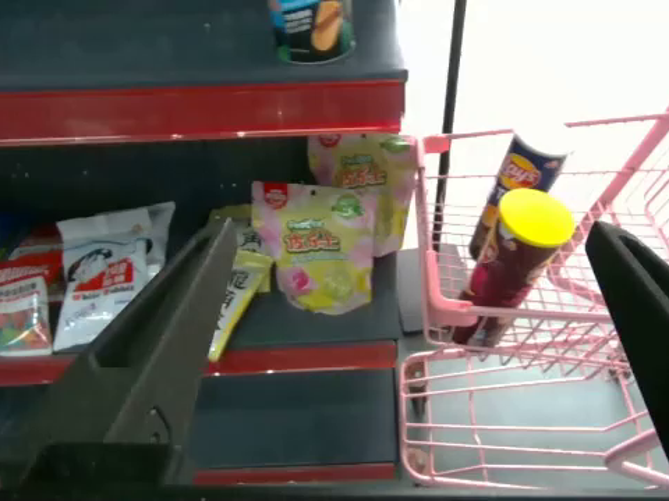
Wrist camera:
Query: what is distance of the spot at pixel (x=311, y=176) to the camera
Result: 799 millimetres.
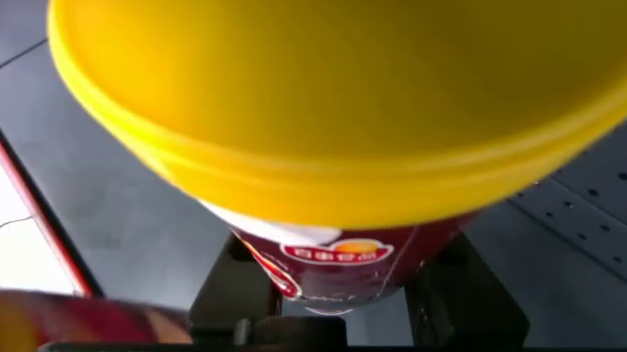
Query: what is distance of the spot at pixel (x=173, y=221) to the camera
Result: 283 millimetres.
